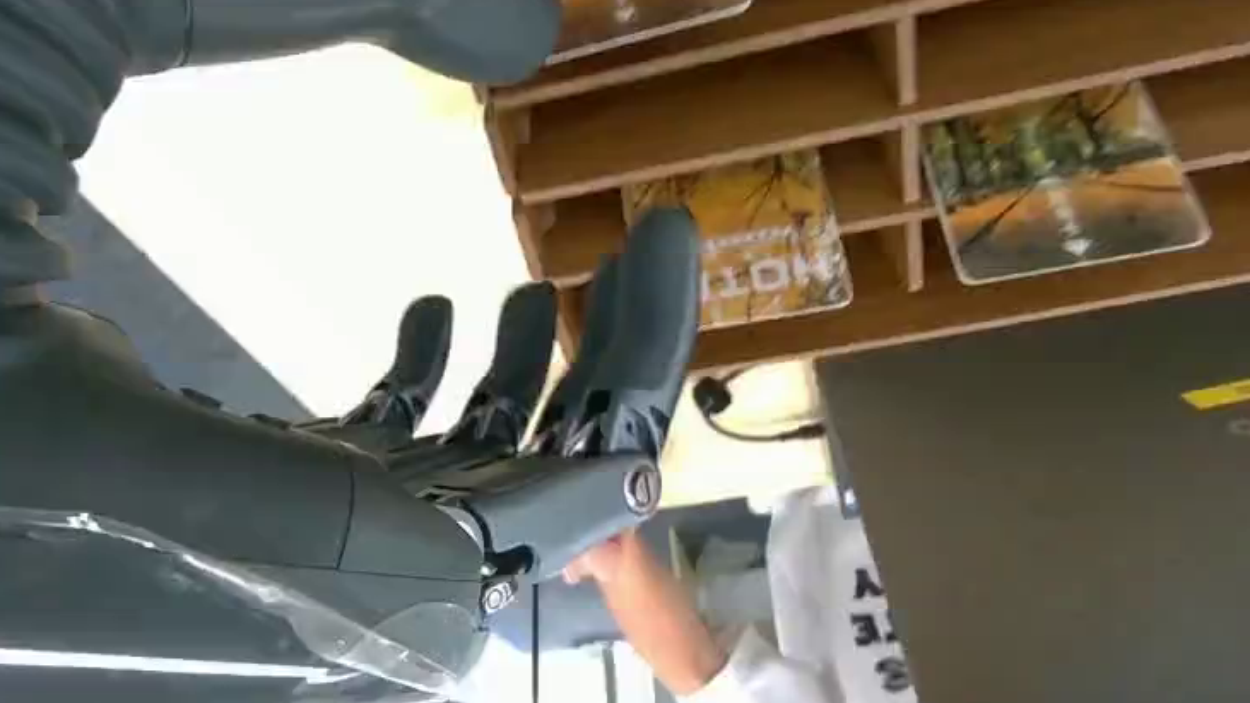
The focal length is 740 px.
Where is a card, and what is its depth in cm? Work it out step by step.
Pixel: (1057, 178)
Edge pixels: (939, 211), (1176, 161)
Apparent span = √((1176 - 939)² + (211 - 161)²) = 242 px
True span ≈ 5.5 cm
Depth = focal length · true span / apparent span = 740 · 5.5 / 242 = 16.8 cm
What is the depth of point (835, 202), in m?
0.189
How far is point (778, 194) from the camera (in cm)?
18.9
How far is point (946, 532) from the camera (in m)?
0.309
